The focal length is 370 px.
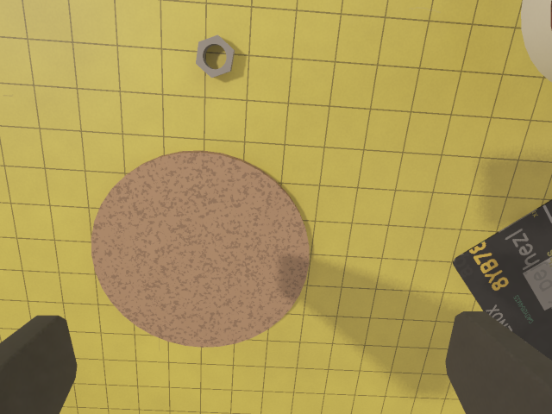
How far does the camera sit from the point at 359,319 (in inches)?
7.28

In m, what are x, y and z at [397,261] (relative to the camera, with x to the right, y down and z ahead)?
(0.056, 0.025, 0.175)

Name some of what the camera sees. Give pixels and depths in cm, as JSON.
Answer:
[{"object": "coaster", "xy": [200, 248], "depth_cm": 16.4}, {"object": "nut", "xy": [202, 53], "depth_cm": 13.4}, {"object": "card", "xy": [542, 282], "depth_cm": 18.1}]

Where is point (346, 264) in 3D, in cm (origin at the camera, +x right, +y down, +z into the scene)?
(3.2, 2.7, 17.4)

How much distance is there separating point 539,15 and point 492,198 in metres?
0.07

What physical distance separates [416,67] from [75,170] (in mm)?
143

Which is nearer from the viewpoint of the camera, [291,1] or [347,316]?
[291,1]

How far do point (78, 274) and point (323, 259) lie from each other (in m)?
0.11

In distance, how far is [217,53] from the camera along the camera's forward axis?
14.0cm

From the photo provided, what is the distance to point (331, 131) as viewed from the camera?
15.3 centimetres

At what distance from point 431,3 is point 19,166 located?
6.84 inches

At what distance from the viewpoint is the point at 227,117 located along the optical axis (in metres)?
0.15

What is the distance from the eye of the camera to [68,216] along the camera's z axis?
0.16 m

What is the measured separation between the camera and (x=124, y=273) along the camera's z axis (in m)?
0.17

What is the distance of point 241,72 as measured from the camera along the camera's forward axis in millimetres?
143

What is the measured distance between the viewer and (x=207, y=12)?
0.14 m
